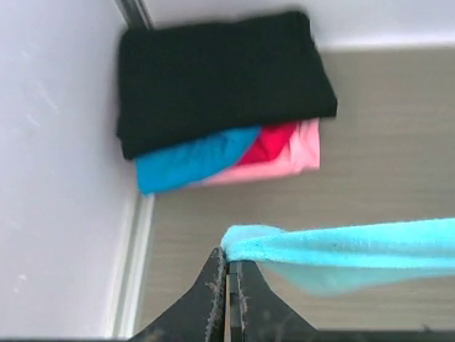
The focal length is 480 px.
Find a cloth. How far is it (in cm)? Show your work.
Location: (196, 81)
Edges: (119, 96), (318, 55)
Apparent size = √((318 − 119)² + (96 − 55)²) = 203 px
Actual size ≈ 27.1 cm
Distance = focal length × actual size / apparent size = 480 × 27.1 / 203 = 64.1 cm
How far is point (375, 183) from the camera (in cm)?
64.3
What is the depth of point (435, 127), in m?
0.661
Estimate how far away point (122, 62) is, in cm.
66.5
